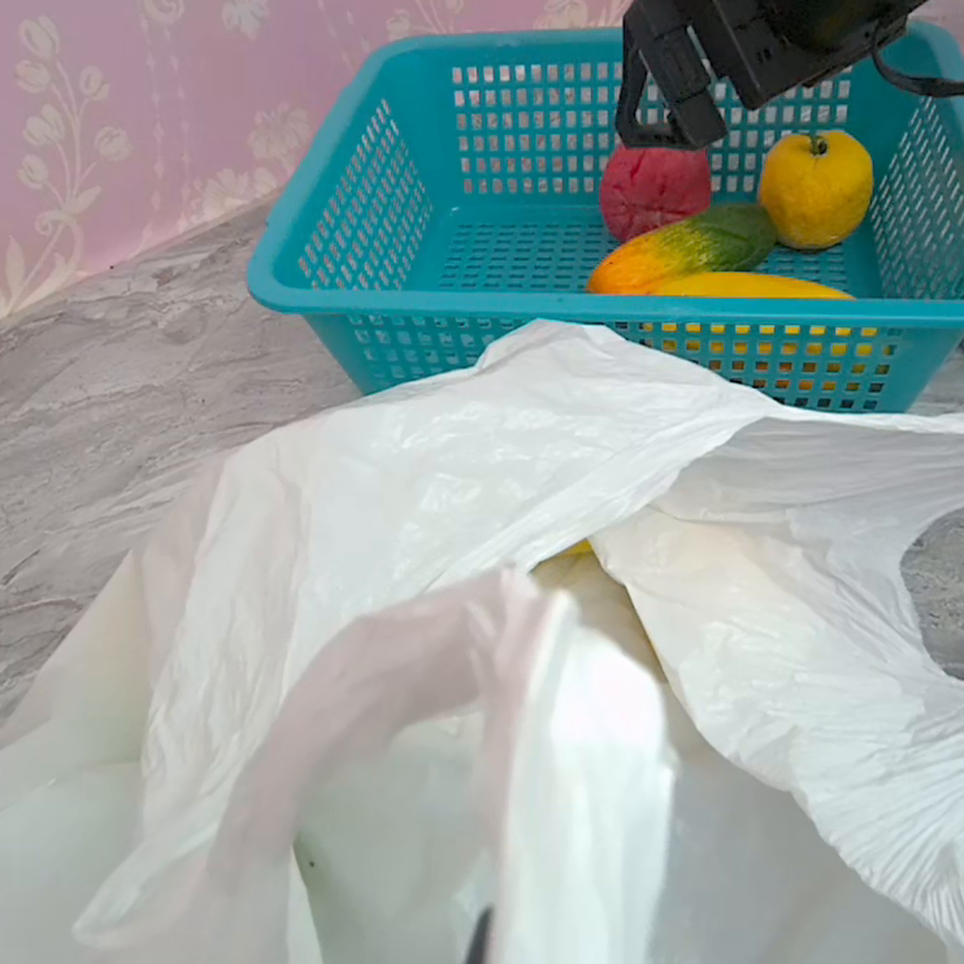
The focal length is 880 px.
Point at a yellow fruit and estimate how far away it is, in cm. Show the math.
Location: (820, 178)
Endpoints: (759, 190), (872, 190)
Size in pixels = 872 - 759 = 113 px
Physical size ≈ 6.4 cm
Distance from the camera = focal length × physical size / size in pixels = 880 × 6.4 / 113 = 49.8 cm
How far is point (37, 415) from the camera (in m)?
0.530
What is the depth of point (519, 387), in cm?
25.2
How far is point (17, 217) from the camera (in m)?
0.600
